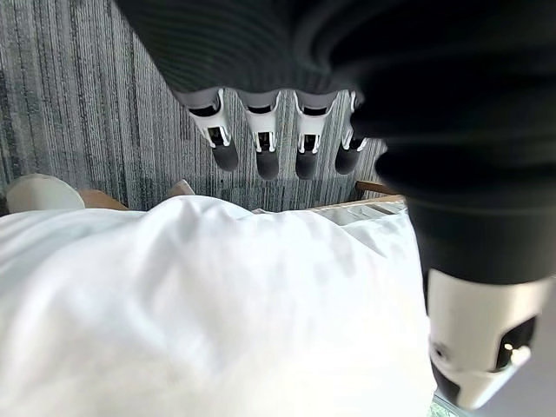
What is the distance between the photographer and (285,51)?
0.062 metres

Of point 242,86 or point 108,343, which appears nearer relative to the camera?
point 242,86

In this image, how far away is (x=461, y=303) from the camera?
0.224 feet

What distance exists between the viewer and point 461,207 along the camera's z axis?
0.184ft

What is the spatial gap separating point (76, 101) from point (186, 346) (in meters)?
0.577

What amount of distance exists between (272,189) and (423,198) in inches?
33.38

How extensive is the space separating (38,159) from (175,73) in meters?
0.604

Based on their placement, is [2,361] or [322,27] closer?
[322,27]

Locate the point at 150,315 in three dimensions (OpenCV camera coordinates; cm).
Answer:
(-7.9, 5.5, 16.3)

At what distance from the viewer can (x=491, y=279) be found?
6.1 centimetres

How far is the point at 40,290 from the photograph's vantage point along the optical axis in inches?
5.75

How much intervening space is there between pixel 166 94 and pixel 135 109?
0.077 m

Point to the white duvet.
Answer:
(208,313)

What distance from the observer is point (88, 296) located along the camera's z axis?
0.155 meters

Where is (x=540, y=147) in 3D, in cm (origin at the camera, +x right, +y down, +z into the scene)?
(4.4, -1.3, 4.6)

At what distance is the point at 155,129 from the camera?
624 millimetres

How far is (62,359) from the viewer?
13.6cm

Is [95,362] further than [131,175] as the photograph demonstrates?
No
